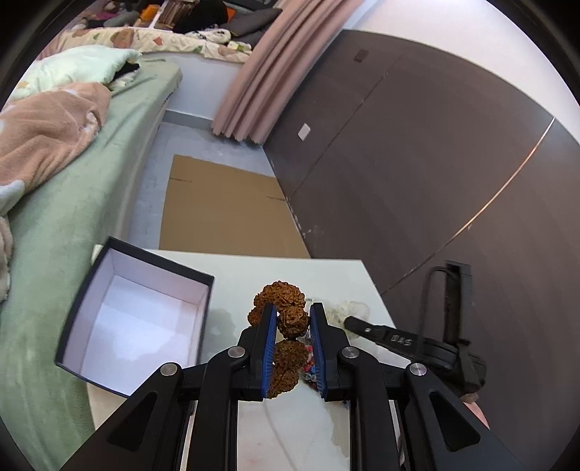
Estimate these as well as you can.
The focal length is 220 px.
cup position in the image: can't see any cup
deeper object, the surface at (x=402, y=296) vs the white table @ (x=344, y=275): the surface at (x=402, y=296)
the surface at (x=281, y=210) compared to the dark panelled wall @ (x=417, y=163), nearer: the dark panelled wall @ (x=417, y=163)
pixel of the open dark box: (x=137, y=319)
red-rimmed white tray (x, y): not visible
